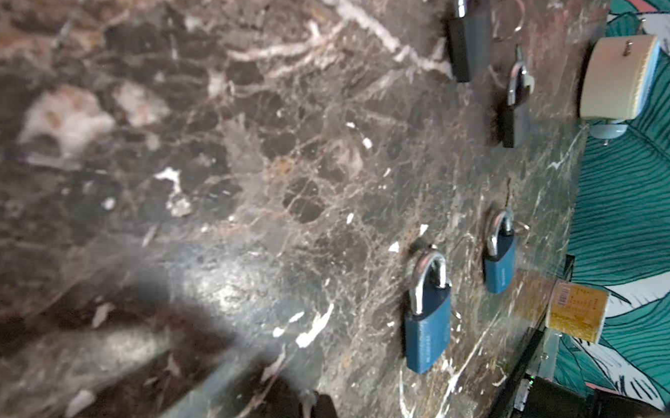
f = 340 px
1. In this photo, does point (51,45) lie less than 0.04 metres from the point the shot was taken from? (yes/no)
No
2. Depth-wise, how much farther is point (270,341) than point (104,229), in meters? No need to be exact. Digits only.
0.04
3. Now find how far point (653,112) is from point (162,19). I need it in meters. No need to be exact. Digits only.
0.67
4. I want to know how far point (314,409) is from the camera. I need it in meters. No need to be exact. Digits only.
0.09
